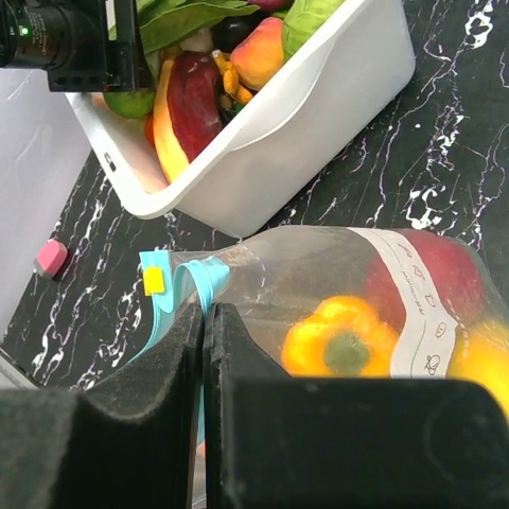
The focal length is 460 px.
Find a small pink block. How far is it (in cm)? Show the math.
Pixel: (54, 253)
Endpoints: (41, 275), (60, 243)
Size in the image = sqrt((60 - 41)^2 + (275 - 243)^2) = 37 px
True size: about 5.6 cm
Distance = focal length * true size / size in the image = 460 * 5.6 / 37 = 69.6 cm
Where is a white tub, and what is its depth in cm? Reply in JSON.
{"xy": [345, 74], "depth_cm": 39.0}
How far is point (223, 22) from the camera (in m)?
0.560
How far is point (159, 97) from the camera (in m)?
0.544
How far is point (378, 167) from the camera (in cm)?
44.8
